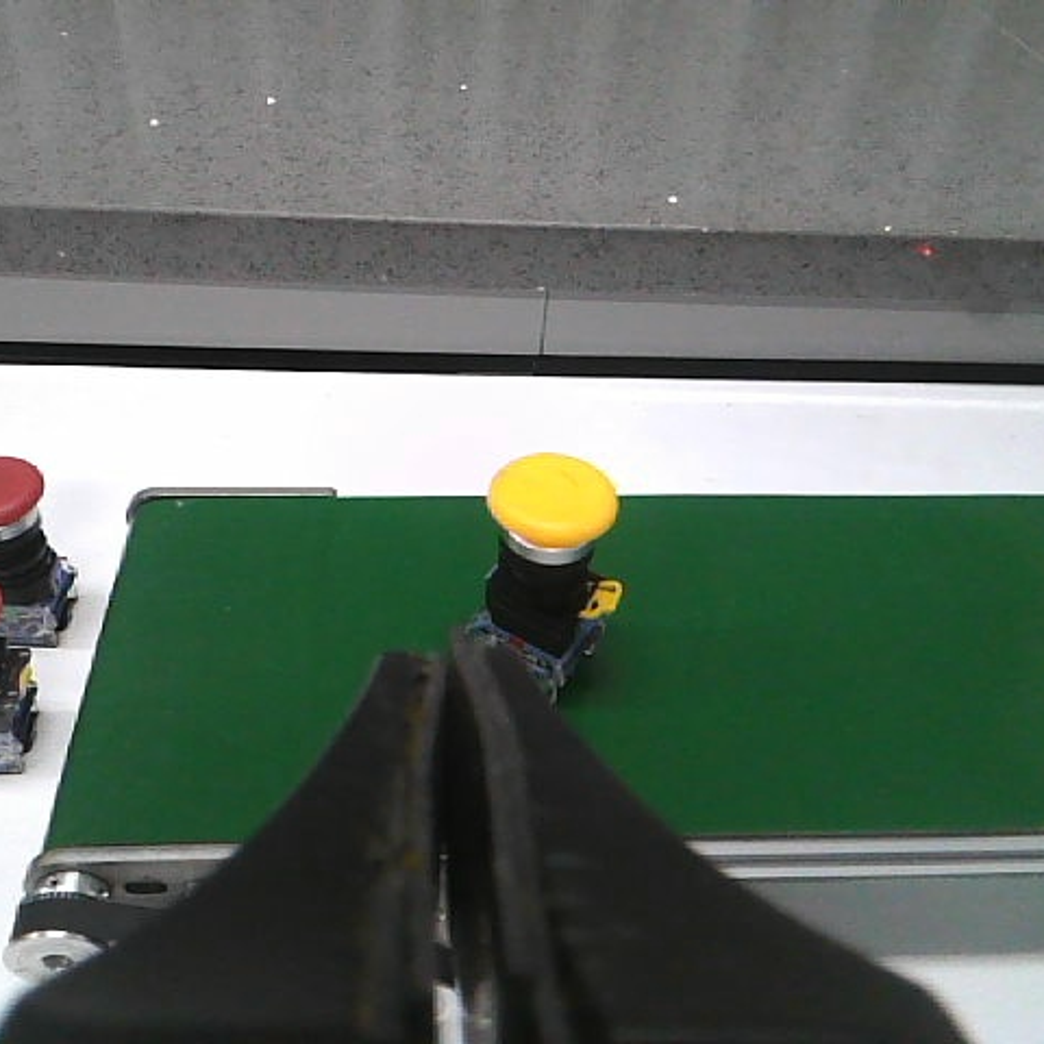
- Quick check: width of the yellow button at (549, 499)? Give it in inches.
- Close to 1.5 in.
- How far does the camera sit from the yellow button at (549, 499)? Give it in inches.
- About 12.1 in.
